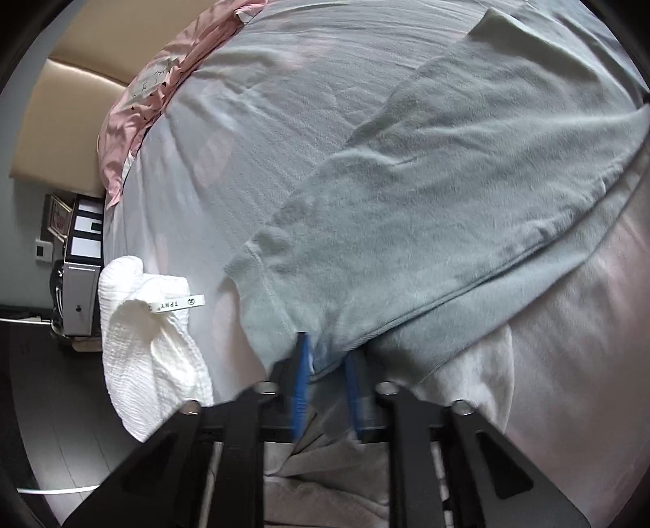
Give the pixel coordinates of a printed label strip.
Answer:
[176, 304]

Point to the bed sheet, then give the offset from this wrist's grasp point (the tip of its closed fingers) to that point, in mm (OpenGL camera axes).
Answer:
(244, 142), offset (-68, 148, -51)

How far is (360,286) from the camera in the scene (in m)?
0.117

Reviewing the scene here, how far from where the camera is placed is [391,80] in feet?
0.400

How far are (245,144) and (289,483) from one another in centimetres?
24.4

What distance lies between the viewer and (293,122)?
0.157 metres

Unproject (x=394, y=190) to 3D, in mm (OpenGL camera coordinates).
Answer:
(33, 42, -114)

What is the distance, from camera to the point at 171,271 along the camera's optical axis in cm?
22.1

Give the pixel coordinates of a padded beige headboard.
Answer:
(65, 121)

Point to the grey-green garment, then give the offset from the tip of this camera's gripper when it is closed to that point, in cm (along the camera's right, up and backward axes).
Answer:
[426,203], offset (4.6, 6.9, 2.5)

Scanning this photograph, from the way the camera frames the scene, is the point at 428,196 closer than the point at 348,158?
Yes

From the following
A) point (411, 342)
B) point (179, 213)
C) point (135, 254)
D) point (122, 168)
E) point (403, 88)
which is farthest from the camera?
point (122, 168)

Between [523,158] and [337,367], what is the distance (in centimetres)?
13.6

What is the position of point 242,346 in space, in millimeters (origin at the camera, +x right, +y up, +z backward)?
(-57, -47, -162)

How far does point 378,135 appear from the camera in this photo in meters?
0.123

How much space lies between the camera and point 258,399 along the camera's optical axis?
72mm

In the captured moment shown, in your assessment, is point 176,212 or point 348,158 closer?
point 348,158

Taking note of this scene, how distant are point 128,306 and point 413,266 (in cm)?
19.2

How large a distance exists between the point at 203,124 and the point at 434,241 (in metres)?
0.276

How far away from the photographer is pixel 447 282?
0.094 meters

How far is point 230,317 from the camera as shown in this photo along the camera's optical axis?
0.557 ft
